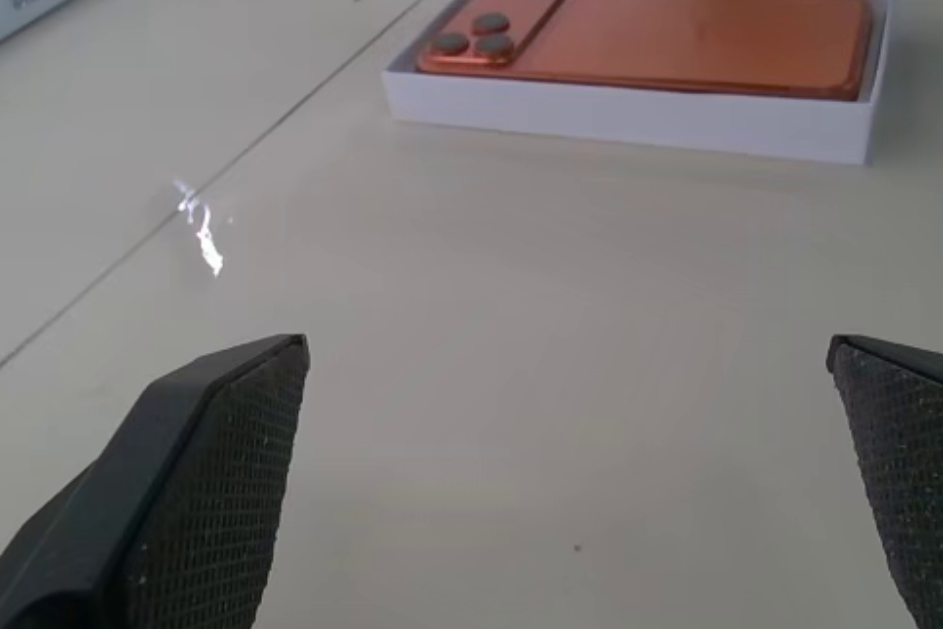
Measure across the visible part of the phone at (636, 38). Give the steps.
Real size ≈ 16.0 cm
Edges: (439, 32), (870, 46)
Size in the image = √((870 - 439)² + (46 - 32)²) = 431 px
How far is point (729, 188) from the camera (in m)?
0.241
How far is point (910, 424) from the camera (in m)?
0.083
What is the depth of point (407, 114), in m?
0.308
